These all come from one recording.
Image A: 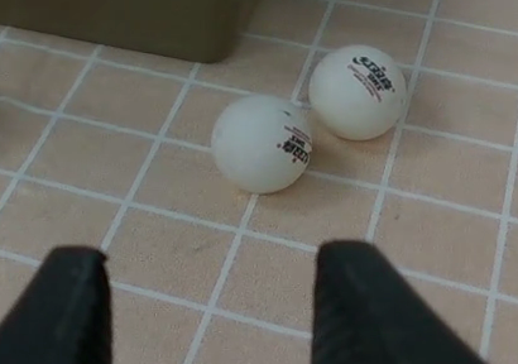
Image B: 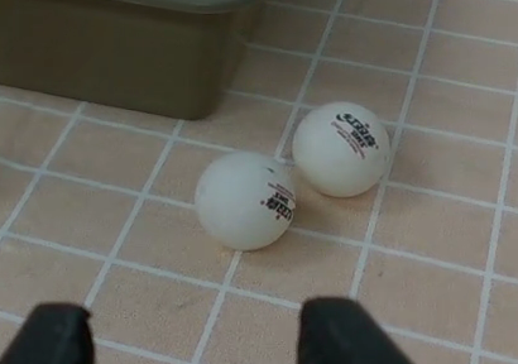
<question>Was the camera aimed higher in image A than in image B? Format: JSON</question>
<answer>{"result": "no"}</answer>
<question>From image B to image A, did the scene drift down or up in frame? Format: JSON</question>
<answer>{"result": "up"}</answer>
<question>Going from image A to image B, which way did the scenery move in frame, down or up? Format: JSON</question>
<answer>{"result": "down"}</answer>
